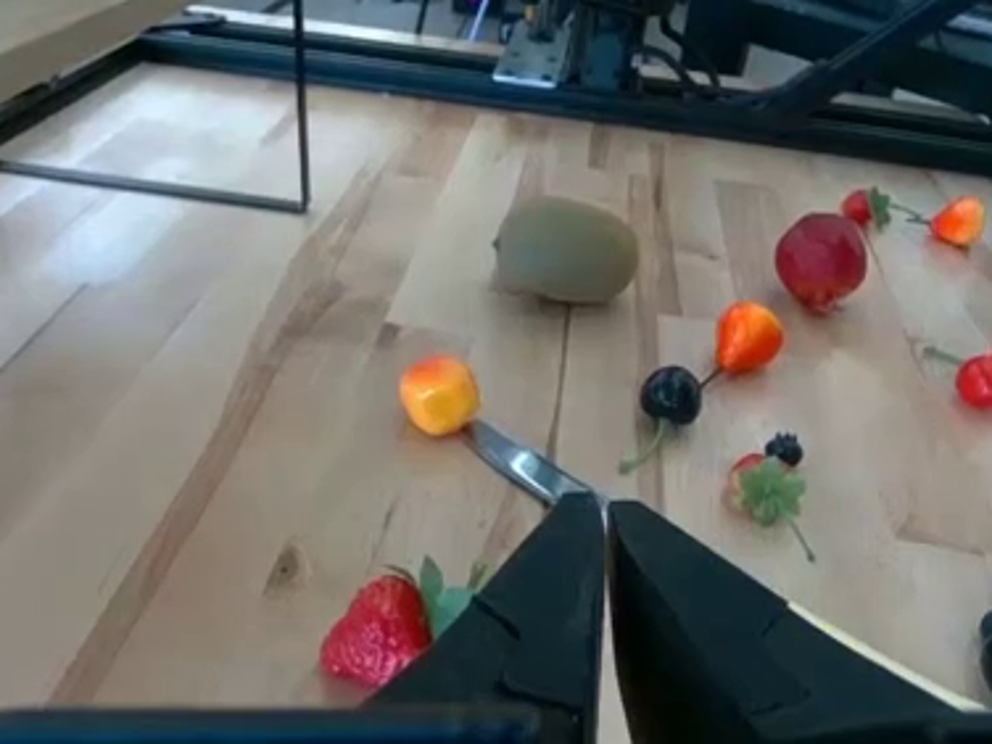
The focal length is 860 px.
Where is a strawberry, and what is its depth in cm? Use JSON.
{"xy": [381, 634], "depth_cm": 23.8}
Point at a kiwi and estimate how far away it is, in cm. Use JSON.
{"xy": [563, 241], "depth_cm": 41.4}
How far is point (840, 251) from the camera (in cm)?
43.9
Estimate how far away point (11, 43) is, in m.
0.232
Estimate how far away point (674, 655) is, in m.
0.076
